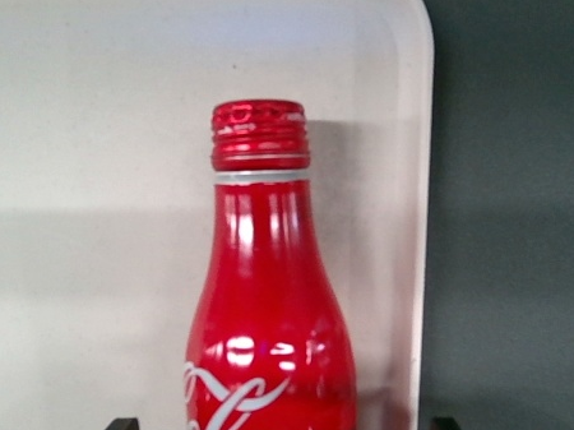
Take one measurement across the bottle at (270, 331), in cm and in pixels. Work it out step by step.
Real span ≈ 4.6 cm
Edges: (190, 331), (346, 331)
Span in the image = 346 - 190 = 156 px
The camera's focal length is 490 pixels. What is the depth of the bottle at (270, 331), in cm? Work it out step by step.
Distance from the camera = focal length · real span / span in the image = 490 · 4.6 / 156 = 14.4 cm
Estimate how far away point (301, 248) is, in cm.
14.2
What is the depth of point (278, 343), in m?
0.13
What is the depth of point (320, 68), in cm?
17.3
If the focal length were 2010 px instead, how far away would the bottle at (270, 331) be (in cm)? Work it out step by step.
Distance from the camera = focal length · real span / span in the image = 2010 · 4.6 / 156 = 59.3 cm
